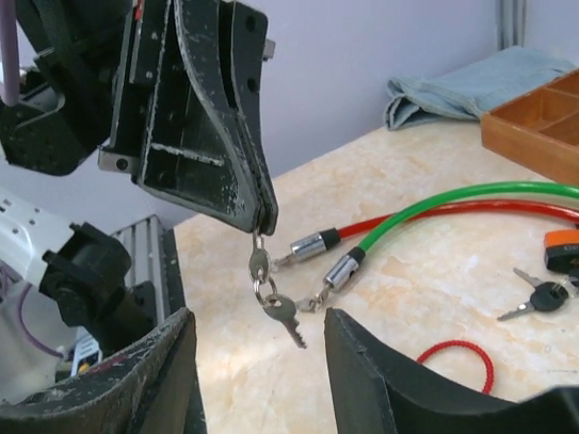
Horizontally, the key at x=549, y=295 is offset from the gripper to the right.
The approach-axis offset between the TCP and the key at x=549, y=295 is 124 mm.
